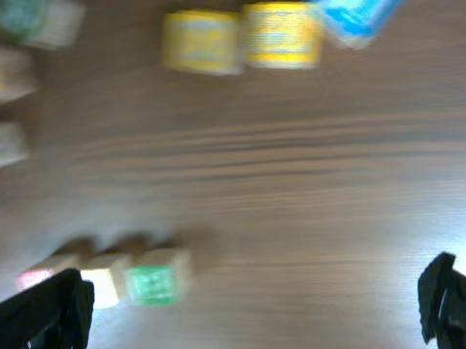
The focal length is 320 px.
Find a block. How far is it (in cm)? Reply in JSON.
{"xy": [159, 277], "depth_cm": 22.6}
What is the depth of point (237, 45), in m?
0.198
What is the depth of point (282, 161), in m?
0.220
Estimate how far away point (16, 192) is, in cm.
27.5
